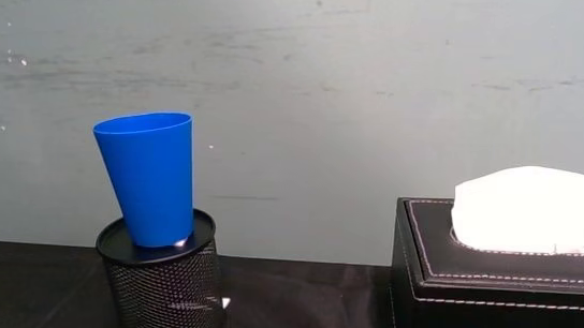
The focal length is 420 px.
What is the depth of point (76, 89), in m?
0.707
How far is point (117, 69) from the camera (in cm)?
67.5
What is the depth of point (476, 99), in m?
0.580
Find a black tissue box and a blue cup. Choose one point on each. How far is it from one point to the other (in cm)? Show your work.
Black tissue box: at (523, 324), depth ≈ 24.0 cm
Blue cup: at (146, 149), depth ≈ 25.1 cm
Difference in the image plane ≈ 24.1 cm
Depth difference = 25.1 − 24.0 = 1.1 cm
Distance = √(difference in the image plane² + depth difference²) = √(24.1² + 1.1²) = 24.1 cm
